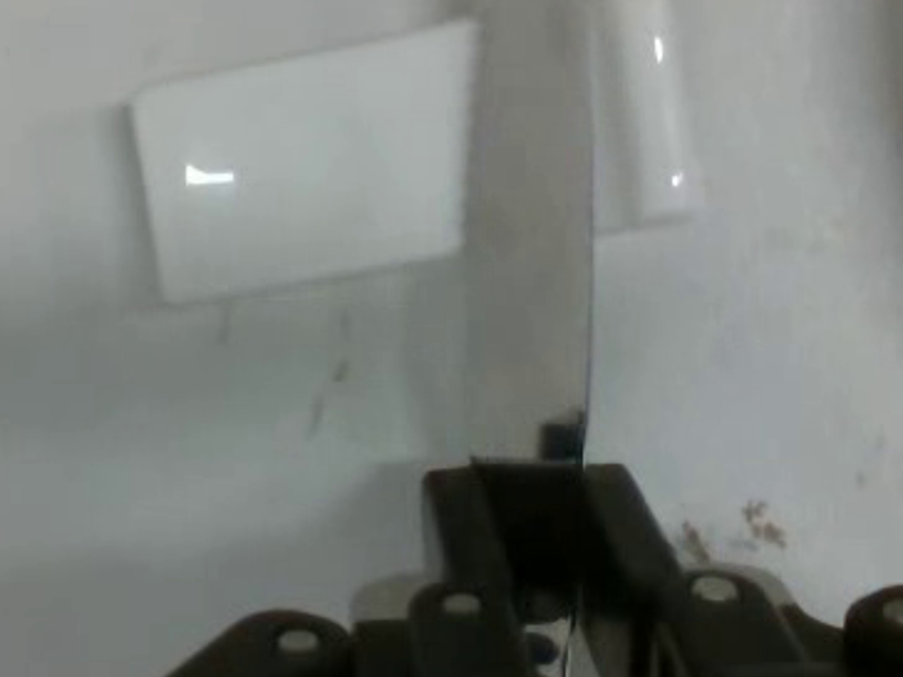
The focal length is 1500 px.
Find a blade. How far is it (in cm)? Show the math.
Pixel: (527, 197)
Edge pixels: (475, 123), (592, 124)
Size in the image = √((592 - 475)² + (124 - 123)²) = 117 px
Real size ≈ 1.6 cm
Depth = focal length × real size / size in the image = 1500 × 1.6 / 117 = 20.5 cm
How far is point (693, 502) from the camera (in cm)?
21.0
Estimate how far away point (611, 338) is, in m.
0.21
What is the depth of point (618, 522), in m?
0.17
